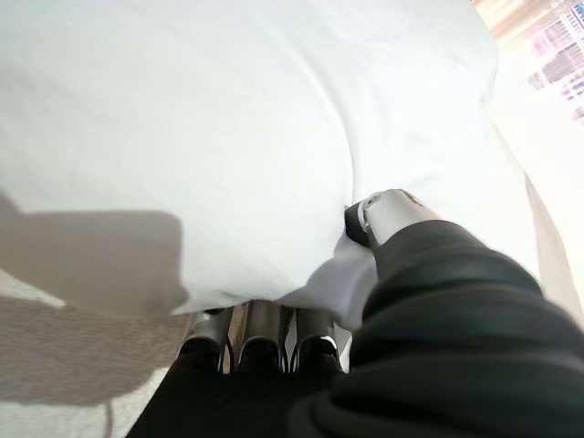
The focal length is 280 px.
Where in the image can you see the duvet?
(229, 137)

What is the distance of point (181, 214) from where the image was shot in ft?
0.345
